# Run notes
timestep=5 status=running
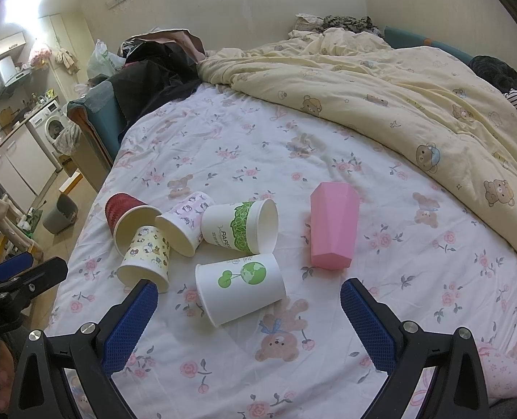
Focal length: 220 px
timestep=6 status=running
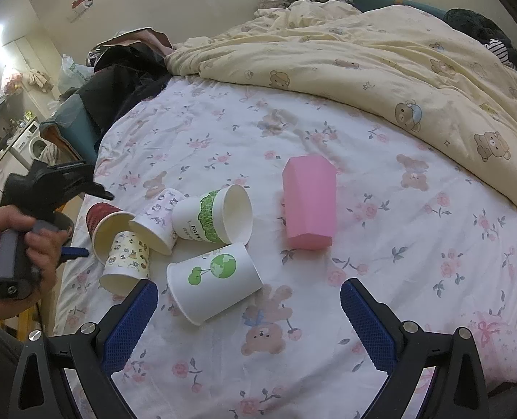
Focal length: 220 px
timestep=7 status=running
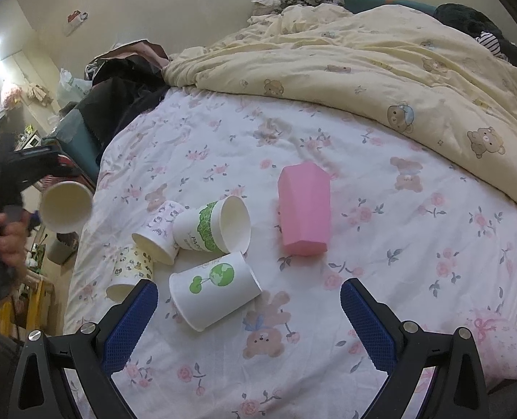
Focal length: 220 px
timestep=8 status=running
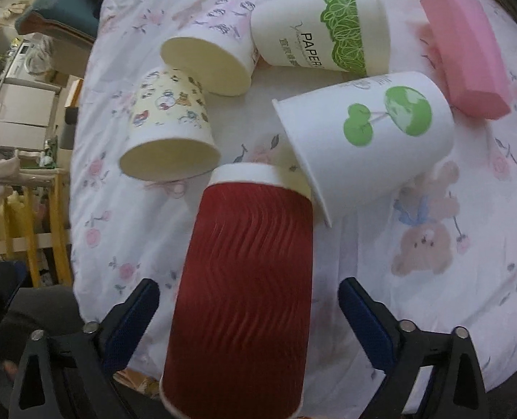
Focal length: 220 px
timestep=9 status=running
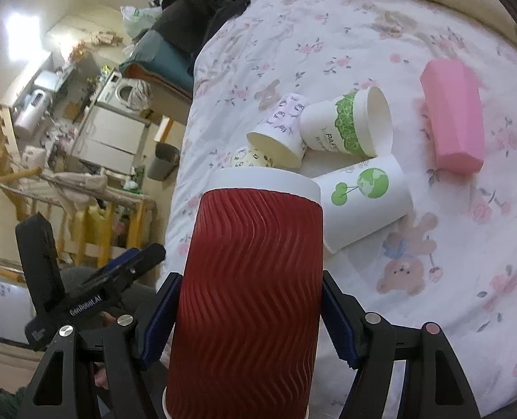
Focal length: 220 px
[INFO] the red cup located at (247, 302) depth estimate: 0.076 m
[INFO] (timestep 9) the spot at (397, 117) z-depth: 0.191 m
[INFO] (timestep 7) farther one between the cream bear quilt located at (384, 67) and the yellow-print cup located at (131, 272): The cream bear quilt
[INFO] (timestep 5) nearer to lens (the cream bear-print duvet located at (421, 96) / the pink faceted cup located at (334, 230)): The pink faceted cup
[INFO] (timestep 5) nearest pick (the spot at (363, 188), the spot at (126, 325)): The spot at (126, 325)
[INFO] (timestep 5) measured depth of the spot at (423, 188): 0.287 m
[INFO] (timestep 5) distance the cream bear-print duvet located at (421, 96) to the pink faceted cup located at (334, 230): 0.487 m
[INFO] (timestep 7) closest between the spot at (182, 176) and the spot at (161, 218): The spot at (161, 218)
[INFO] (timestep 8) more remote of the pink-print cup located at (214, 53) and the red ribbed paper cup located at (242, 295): The pink-print cup
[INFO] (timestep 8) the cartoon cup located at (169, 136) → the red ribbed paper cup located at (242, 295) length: 0.086 m
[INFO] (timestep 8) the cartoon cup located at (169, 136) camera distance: 0.106 m
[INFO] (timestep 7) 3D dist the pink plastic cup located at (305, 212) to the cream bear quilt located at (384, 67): 0.409 m
